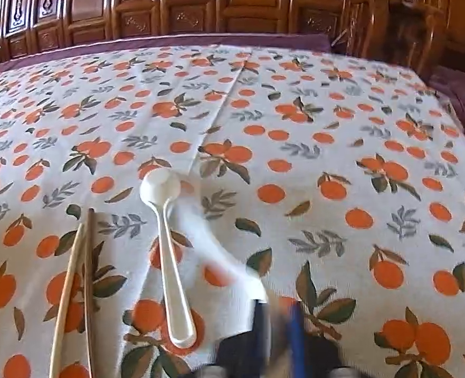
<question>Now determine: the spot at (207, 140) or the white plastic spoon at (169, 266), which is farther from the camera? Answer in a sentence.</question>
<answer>Between the spot at (207, 140) and the white plastic spoon at (169, 266), the object deeper in the scene is the spot at (207, 140).</answer>
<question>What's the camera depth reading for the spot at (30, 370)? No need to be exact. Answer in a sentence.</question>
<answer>Measured from the camera, the spot at (30, 370) is 5 inches away.</answer>
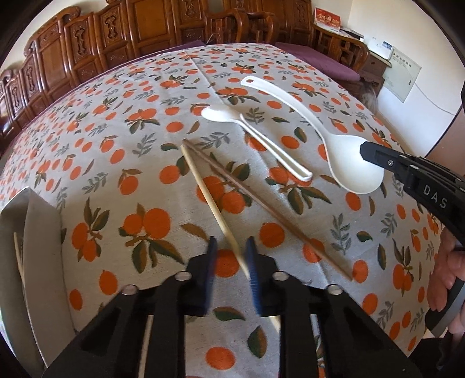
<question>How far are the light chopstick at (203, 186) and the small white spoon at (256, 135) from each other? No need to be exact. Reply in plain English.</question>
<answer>Straight-line distance, the light chopstick at (203, 186) to the small white spoon at (256, 135): 3 inches.</answer>
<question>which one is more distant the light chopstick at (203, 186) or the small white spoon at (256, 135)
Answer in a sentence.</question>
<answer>Between the light chopstick at (203, 186) and the small white spoon at (256, 135), the object deeper in the scene is the small white spoon.</answer>
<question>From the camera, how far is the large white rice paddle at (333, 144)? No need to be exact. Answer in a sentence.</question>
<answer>The distance from the camera to the large white rice paddle at (333, 144) is 6 inches.</answer>
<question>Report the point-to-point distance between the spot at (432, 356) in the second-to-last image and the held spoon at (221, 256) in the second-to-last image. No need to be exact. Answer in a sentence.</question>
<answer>The actual distance between the spot at (432, 356) in the second-to-last image and the held spoon at (221, 256) in the second-to-last image is close to 6 inches.</answer>
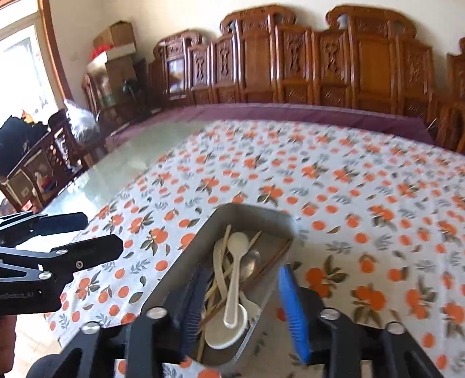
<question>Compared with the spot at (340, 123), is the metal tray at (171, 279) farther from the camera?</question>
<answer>No</answer>
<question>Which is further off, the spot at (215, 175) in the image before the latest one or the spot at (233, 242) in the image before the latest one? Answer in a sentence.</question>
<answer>For the spot at (215, 175) in the image before the latest one versus the spot at (233, 242) in the image before the latest one, the deeper object is the spot at (215, 175) in the image before the latest one.</answer>
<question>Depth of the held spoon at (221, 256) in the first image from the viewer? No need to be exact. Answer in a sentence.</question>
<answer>The depth of the held spoon at (221, 256) in the first image is 8 inches.</answer>
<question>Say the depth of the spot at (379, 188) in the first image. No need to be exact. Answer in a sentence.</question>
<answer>The spot at (379, 188) in the first image is at a depth of 10 inches.</answer>
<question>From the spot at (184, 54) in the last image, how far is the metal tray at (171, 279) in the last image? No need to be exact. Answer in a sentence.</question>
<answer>The distance from the spot at (184, 54) in the last image to the metal tray at (171, 279) in the last image is 70 inches.</answer>
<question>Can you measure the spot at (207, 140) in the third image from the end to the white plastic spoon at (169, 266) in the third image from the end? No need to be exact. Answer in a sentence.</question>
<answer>The straight-line distance between the spot at (207, 140) in the third image from the end and the white plastic spoon at (169, 266) in the third image from the end is 6 inches.</answer>
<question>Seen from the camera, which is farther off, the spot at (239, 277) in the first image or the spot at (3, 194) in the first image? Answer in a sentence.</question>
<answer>Comparing the spot at (3, 194) in the first image and the spot at (239, 277) in the first image, the more distant object is the spot at (3, 194) in the first image.</answer>
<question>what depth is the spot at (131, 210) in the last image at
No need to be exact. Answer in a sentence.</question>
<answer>Along the camera's viewing axis, the spot at (131, 210) in the last image is 18 inches out.</answer>
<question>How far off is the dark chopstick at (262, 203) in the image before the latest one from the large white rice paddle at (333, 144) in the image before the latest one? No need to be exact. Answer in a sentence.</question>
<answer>The direct distance between the large white rice paddle at (333, 144) in the image before the latest one and the dark chopstick at (262, 203) in the image before the latest one works out to 4 inches.</answer>
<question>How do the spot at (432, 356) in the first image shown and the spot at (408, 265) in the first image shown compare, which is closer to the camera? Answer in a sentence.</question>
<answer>Measured from the camera, the closer of the spot at (432, 356) in the first image shown and the spot at (408, 265) in the first image shown is the spot at (432, 356) in the first image shown.</answer>
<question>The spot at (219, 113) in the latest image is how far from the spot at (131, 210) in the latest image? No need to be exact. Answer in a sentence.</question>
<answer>distance from the spot at (131, 210) in the latest image to the spot at (219, 113) in the latest image is roughly 40 inches</answer>
